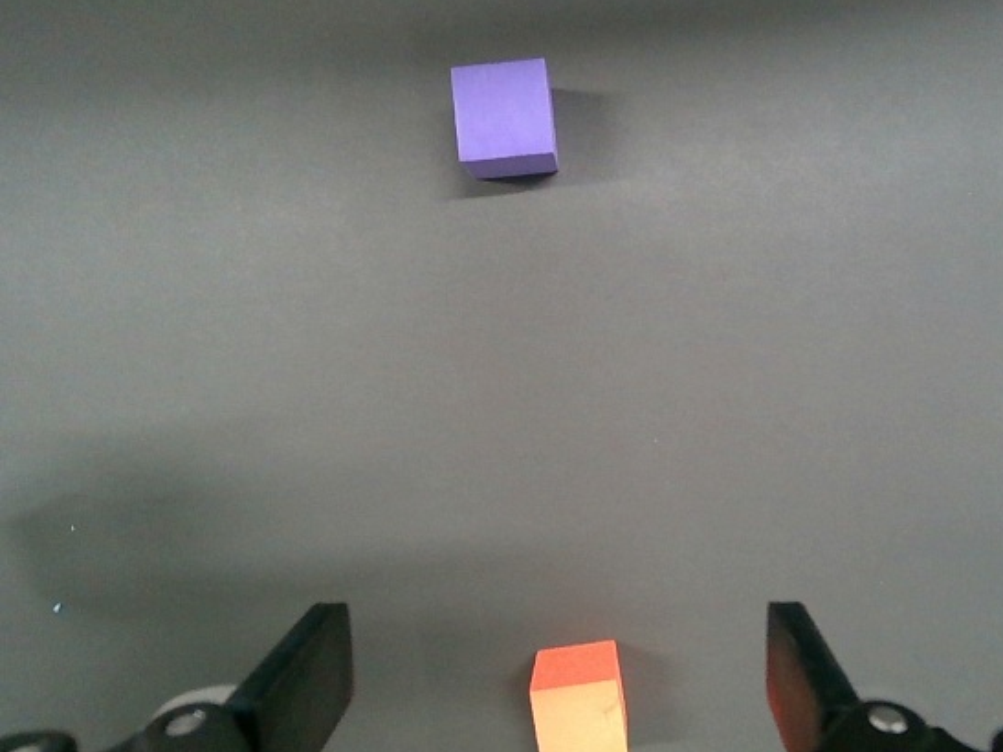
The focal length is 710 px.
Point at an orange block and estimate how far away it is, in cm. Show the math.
Position in the image: (580, 708)
Endpoints: (533, 715), (625, 702)
Size in the image = √((625 - 533)² + (715 - 702)²) = 93 px
Physical size ≈ 6.5 cm
Depth = focal length × physical size / size in the image = 710 × 6.5 / 93 = 49.6 cm
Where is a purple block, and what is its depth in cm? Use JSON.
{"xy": [503, 116], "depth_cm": 44.6}
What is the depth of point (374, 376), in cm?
52.4
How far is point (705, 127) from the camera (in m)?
0.506
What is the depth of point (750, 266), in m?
0.514
